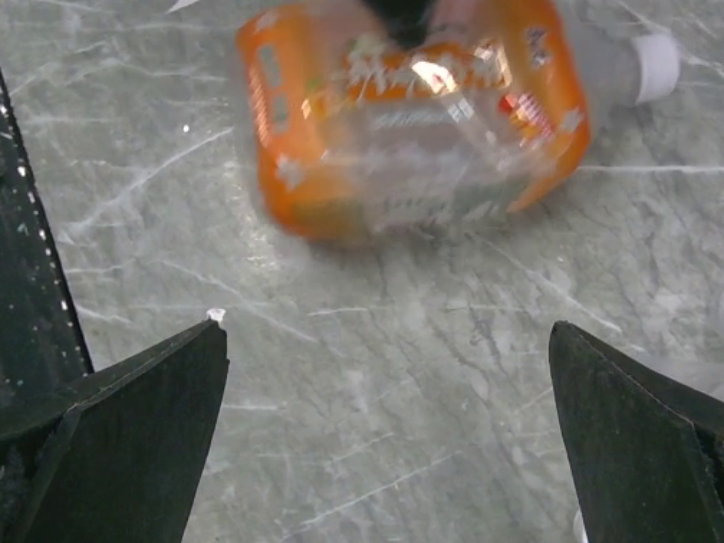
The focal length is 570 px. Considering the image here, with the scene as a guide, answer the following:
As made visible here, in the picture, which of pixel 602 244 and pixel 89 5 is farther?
pixel 89 5

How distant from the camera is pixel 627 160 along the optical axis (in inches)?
11.12

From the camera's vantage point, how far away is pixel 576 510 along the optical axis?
0.271 metres

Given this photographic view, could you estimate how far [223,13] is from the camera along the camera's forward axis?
32.0 cm

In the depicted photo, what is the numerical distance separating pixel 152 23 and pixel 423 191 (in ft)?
0.662

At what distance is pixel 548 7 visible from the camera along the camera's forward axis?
0.239 meters

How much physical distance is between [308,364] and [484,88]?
161mm

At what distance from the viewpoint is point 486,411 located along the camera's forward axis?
0.923 ft

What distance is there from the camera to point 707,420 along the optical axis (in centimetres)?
7.8

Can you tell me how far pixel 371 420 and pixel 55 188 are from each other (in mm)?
216

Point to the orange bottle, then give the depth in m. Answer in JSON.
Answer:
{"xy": [410, 98], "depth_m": 0.231}

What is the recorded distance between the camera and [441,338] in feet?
0.943

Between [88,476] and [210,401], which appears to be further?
[210,401]

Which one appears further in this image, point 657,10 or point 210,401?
point 657,10

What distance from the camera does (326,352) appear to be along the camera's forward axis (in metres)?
0.295

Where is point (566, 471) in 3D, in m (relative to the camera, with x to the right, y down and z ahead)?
(0.102, 0.100, 0.273)

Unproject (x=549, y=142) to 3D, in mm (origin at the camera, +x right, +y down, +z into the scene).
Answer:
(78, -53, 228)

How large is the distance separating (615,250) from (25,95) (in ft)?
1.105
